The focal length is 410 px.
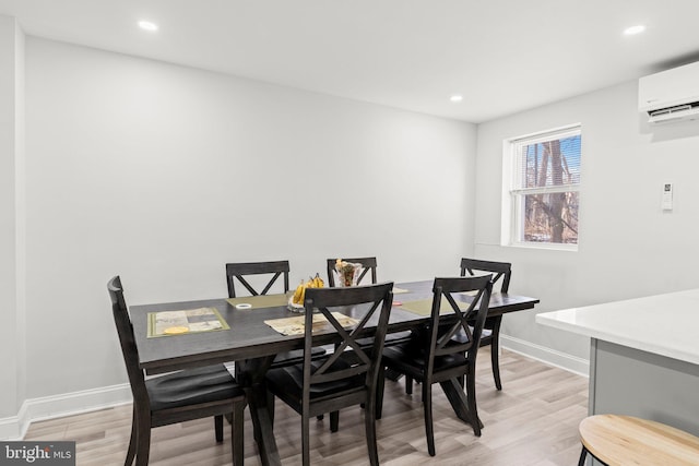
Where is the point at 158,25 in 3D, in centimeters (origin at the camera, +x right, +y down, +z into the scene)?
(-118, -129, 257)

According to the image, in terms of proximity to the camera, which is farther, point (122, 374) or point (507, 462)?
point (122, 374)

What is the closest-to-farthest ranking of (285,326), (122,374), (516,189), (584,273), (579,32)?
(285,326)
(579,32)
(122,374)
(584,273)
(516,189)

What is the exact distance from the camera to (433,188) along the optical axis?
460 cm

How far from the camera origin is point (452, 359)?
264 centimetres

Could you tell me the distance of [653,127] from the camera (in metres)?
3.22

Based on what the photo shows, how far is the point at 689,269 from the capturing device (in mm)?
3010

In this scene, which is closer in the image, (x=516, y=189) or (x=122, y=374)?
(x=122, y=374)

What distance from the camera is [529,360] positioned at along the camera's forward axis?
4.06m

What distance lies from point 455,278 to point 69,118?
9.11 ft

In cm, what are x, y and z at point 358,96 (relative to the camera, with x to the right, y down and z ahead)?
(9, -129, 392)

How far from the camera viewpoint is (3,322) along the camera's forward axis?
2477 mm

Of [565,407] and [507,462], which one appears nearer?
[507,462]

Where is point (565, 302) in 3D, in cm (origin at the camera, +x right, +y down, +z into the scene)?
(203, 66, 390)

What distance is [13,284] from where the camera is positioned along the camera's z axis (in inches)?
98.2

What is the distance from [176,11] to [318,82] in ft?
4.50

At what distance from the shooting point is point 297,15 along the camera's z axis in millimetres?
2434

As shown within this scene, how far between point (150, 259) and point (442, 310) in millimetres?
2170

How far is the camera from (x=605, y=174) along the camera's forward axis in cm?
358

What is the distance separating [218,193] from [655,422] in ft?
9.98

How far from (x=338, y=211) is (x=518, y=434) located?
2332 millimetres

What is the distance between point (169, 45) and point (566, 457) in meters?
3.59

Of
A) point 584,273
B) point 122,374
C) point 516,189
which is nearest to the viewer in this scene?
point 122,374
